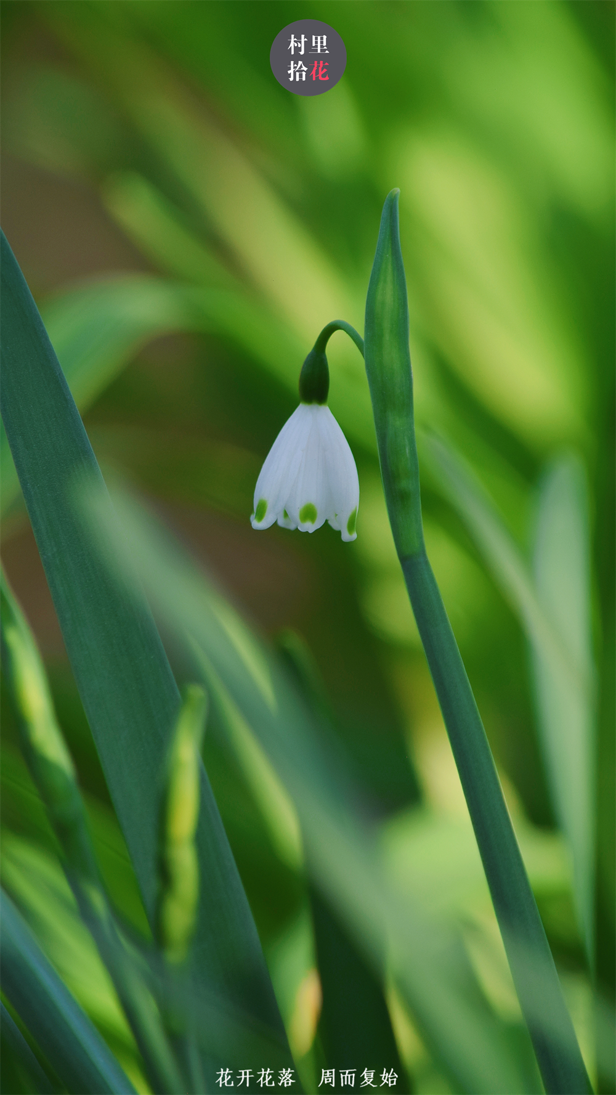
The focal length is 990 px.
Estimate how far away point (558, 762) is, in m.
0.172
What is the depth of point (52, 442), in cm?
11.9
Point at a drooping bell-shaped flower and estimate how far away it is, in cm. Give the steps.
Position in the image: (310, 464)
Opposite edges: (305, 530), (318, 350)
Size in the image = √((318 - 305)² + (530 - 350)²) = 180 px
True size ≈ 2.2 cm
Depth = focal length × true size / size in the image = 990 × 2.2 / 180 = 12.1 cm
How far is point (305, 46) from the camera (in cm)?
16.0
